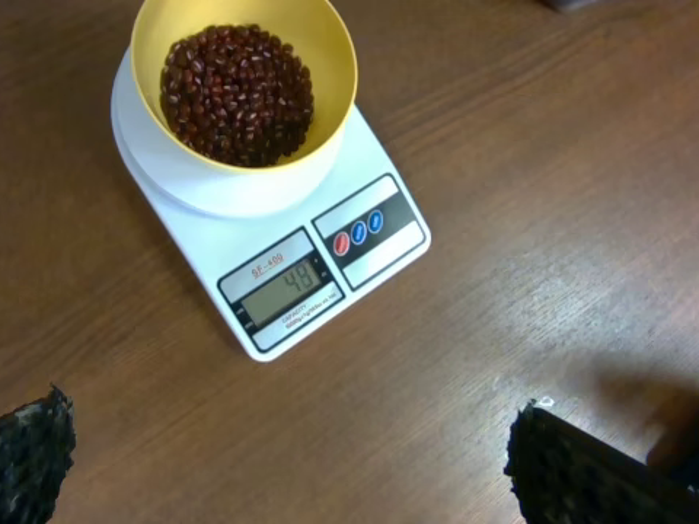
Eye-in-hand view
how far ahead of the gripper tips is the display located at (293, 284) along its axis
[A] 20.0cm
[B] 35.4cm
A
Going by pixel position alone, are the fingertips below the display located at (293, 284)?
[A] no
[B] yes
B
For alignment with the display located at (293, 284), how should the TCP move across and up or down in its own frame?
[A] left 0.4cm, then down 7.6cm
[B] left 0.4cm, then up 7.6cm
A
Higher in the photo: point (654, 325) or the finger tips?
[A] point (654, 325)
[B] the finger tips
A
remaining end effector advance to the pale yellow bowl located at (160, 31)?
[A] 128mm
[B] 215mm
B
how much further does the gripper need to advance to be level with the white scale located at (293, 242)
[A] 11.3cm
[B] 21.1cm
B
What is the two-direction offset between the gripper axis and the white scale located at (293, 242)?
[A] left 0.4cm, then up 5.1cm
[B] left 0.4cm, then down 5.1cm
B
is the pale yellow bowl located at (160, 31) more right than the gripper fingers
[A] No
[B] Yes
A
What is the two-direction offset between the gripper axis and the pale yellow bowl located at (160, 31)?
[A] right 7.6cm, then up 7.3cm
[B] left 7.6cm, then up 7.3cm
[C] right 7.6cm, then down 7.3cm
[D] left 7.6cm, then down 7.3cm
B
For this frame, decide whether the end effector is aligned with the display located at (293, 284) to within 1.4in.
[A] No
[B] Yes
A
